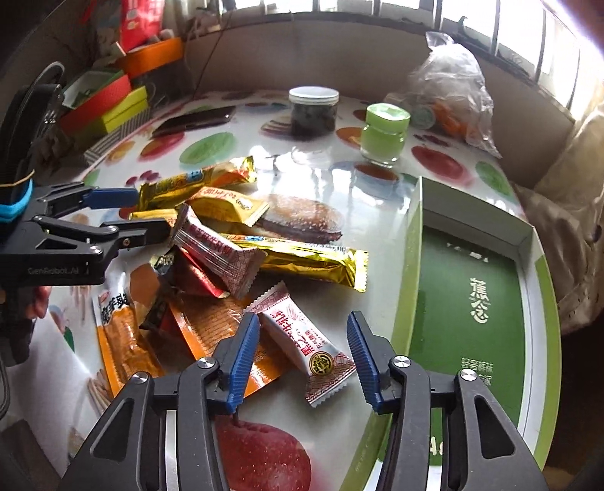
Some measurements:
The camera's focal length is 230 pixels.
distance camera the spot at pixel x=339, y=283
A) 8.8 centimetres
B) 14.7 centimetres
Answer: B) 14.7 centimetres
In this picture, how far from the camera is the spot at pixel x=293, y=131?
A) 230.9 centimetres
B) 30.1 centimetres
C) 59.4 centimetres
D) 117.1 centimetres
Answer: B) 30.1 centimetres
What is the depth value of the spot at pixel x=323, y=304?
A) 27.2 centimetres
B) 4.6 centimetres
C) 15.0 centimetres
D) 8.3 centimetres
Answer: C) 15.0 centimetres
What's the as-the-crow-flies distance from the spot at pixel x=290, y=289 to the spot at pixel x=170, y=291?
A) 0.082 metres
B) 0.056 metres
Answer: A) 0.082 metres
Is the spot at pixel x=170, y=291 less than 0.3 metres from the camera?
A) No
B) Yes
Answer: B) Yes
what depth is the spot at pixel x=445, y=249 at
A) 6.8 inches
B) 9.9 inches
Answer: A) 6.8 inches
